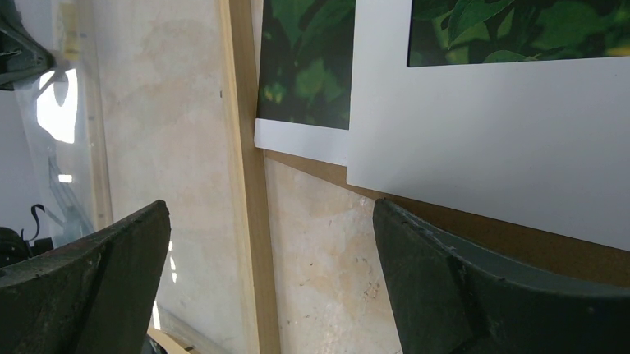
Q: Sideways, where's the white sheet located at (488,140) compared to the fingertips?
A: 72mm right
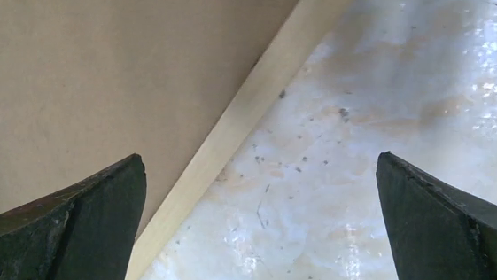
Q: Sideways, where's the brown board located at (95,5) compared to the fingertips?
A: 81mm left
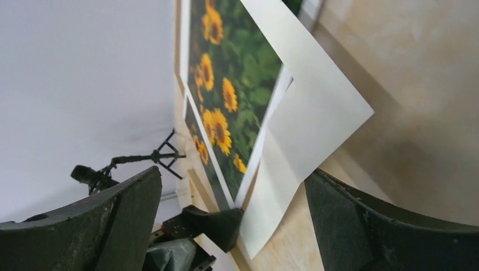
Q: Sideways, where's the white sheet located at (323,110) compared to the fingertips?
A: 57mm right
